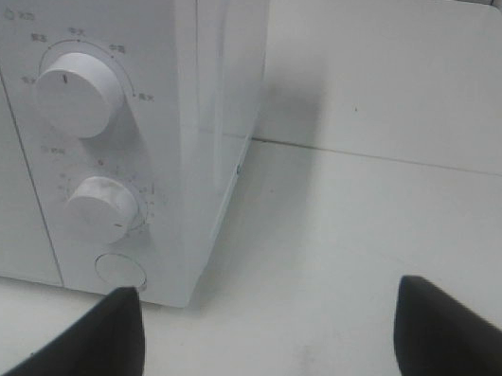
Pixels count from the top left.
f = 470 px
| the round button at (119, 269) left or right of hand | Left. |
